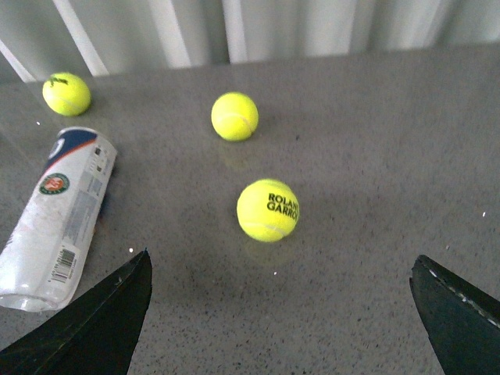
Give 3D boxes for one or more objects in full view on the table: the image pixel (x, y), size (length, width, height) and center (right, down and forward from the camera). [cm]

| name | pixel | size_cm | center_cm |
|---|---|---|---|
| yellow tennis ball | [268, 209] | [6.1, 5.7, 6.2] | [2.1, 3.5, 34.2] |

